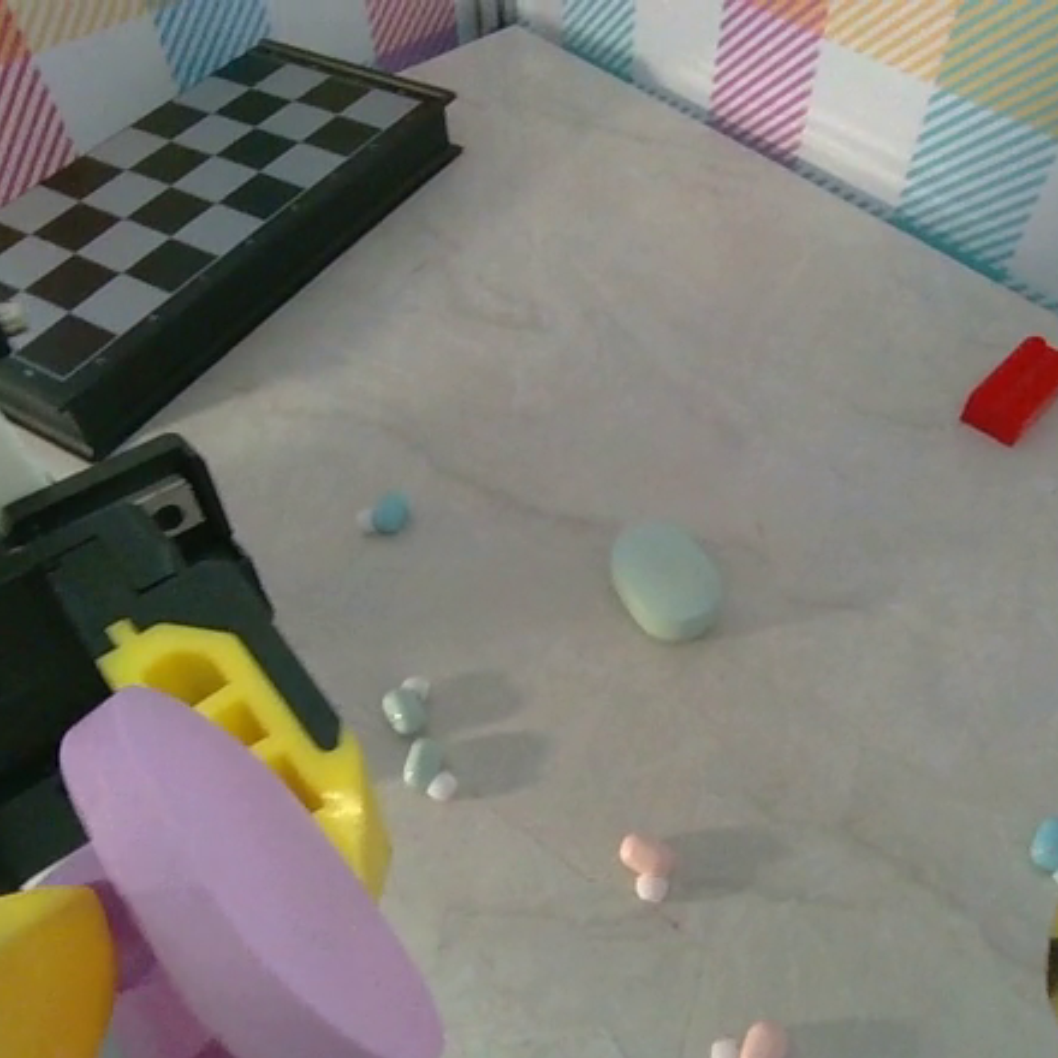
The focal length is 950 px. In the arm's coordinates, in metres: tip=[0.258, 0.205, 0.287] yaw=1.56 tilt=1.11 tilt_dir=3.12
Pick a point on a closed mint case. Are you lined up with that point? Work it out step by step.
Closed mint case: at (664, 580)
Where the gripper would land if it went straight down: below the image
Offset right in the image ~ 0.045 m
Offset up in the image ~ 0.230 m
Image right, in the arm's axes = (cos(yaw), sin(yaw)) = (cos(1.56), sin(1.56)) = (0.011, 1.000)
Image up, in the arm's axes = (-sin(yaw), cos(yaw)) = (-1.000, 0.011)
Move = offset right * image right + offset up * image up = 0.045 * (0.011, 1.000) + 0.230 * (-1.000, 0.011) = (-0.230, 0.048) m
New position = tip + move = (0.258, 0.205) + (-0.230, 0.048) = (0.028, 0.253) m
Length of the move = sqrt((-0.230)**2 + 0.048**2) = 0.235 m
Lined up (within 0.02 m)? 0.235 >= 0.02, so no
